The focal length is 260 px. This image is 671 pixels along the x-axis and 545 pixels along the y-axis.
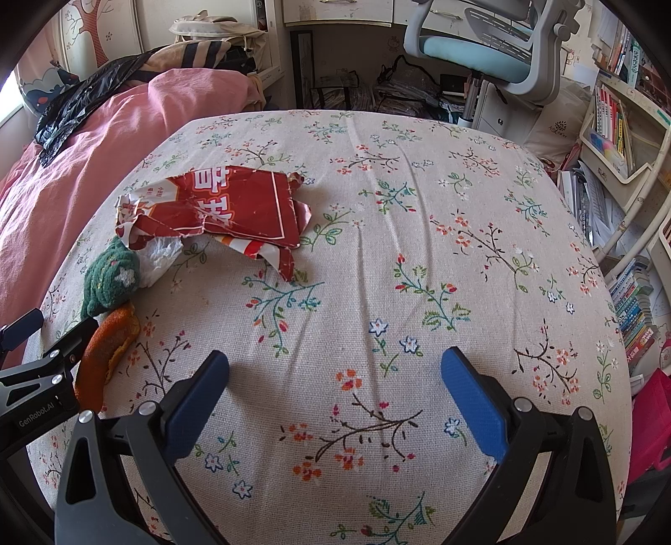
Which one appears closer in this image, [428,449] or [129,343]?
[428,449]

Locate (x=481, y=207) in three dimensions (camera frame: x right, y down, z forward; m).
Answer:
(0.112, -0.056, 0.168)

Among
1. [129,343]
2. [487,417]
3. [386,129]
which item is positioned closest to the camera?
[487,417]

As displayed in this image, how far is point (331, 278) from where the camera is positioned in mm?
136

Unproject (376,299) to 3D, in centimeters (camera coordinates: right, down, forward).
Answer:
(2.1, 0.9, 12.8)

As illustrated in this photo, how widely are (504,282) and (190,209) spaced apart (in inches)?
7.57

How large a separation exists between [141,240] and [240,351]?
0.083 metres

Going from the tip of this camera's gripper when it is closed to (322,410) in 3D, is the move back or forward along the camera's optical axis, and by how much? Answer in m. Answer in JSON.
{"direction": "back", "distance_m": 0.030}

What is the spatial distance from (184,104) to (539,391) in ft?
1.801

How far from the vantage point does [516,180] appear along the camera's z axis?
0.191 meters

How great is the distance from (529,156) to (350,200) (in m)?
0.255

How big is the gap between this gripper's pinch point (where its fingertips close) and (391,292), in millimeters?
41

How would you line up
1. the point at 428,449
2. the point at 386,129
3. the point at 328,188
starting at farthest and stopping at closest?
the point at 386,129 → the point at 328,188 → the point at 428,449

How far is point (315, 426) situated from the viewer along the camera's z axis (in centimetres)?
9.5

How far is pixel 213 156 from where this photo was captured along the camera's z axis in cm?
21.5

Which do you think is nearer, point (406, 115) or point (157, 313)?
point (157, 313)

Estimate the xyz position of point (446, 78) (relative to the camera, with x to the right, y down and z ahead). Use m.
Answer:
(0.641, -1.161, 1.027)

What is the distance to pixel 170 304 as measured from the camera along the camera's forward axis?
0.127 m

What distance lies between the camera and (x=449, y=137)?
0.754ft

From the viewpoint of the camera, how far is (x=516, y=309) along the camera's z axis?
12.1cm

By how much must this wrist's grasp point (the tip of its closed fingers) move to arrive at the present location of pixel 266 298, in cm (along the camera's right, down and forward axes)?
(-3.7, -2.8, 0.1)

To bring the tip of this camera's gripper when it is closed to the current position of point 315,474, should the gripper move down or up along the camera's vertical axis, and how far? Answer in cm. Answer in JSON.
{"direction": "down", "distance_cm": 4.2}

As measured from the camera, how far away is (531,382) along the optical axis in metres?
0.098

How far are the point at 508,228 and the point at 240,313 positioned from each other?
18.8cm

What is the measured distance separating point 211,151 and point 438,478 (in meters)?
0.314

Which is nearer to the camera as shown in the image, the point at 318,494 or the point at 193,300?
the point at 318,494

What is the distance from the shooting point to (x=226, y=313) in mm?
125
